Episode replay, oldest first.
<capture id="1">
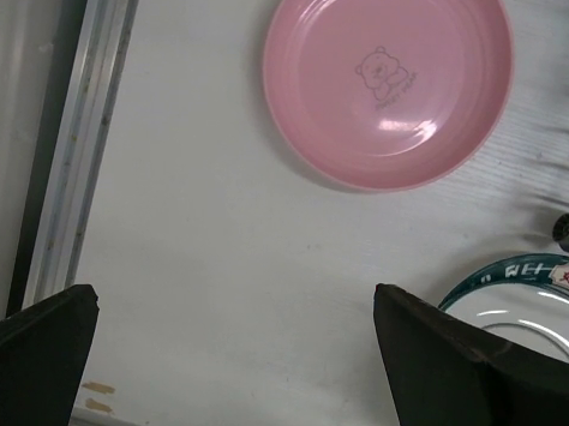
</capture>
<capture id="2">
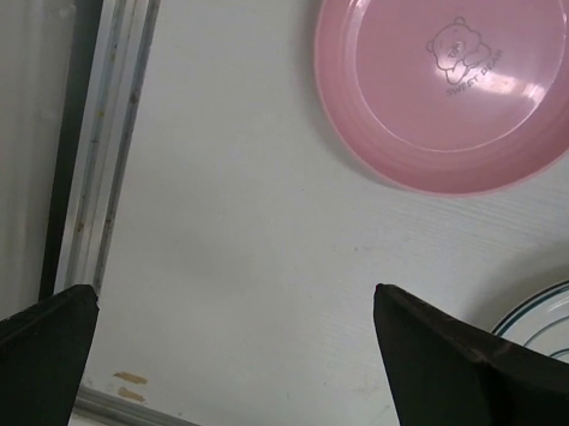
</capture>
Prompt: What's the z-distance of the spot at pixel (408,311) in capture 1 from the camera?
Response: 11.9 centimeters

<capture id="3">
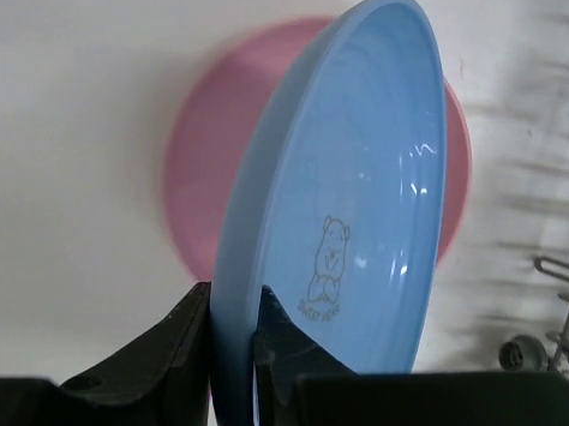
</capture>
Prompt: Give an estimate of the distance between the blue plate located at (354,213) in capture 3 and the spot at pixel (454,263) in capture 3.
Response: 18.2 centimeters

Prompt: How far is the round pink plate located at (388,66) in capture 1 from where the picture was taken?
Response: 40.9 centimeters

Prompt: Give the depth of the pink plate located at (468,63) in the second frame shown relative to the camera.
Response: 34.3 centimeters

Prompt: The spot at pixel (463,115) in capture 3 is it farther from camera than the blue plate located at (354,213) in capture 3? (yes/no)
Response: yes

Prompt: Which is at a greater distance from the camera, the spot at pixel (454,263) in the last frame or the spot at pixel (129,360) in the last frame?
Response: the spot at pixel (454,263) in the last frame

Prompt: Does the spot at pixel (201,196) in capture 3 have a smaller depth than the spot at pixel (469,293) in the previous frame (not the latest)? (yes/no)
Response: yes

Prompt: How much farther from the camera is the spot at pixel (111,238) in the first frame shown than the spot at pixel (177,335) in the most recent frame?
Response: 32.0 centimeters

